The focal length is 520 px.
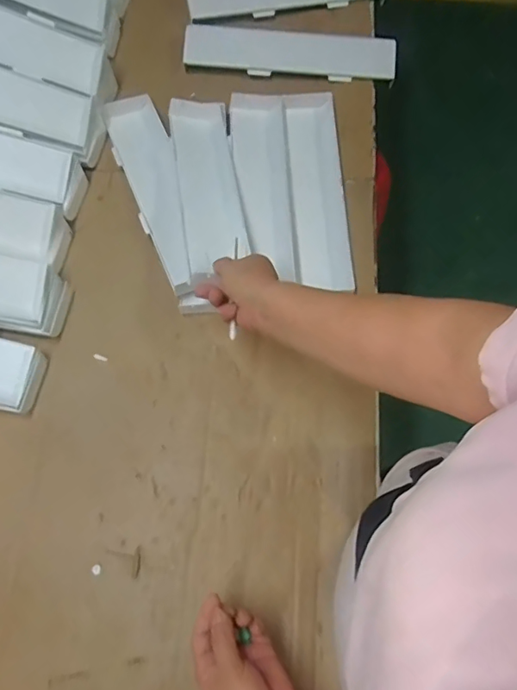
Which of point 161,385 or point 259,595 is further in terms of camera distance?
point 161,385

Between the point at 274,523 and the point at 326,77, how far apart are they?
661mm

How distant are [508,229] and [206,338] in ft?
4.411

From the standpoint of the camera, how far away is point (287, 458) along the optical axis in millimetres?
615

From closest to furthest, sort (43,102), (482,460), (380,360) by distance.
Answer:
(482,460) → (380,360) → (43,102)

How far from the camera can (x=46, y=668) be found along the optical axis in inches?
21.04

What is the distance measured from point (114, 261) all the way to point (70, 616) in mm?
433

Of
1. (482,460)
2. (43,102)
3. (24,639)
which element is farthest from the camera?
(43,102)

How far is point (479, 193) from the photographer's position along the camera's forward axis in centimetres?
164.7

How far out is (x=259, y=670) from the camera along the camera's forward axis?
469mm

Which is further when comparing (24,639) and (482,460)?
(24,639)

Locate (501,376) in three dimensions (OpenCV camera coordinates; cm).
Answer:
(13.5, 1.7, 28.7)

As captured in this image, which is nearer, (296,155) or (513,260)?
(296,155)

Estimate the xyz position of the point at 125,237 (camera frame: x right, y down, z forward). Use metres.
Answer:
(-0.186, -0.150, 0.722)

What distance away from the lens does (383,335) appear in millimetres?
397

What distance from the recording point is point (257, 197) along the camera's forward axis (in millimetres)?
706

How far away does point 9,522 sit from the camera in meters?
0.583

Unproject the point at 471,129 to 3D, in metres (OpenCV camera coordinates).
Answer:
(0.649, -0.654, 1.572)

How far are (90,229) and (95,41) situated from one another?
27.4 cm

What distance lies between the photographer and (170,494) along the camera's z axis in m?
0.598

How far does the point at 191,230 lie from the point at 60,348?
223 millimetres

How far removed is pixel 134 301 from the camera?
68.6 centimetres

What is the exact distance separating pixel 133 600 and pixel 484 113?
5.187 ft
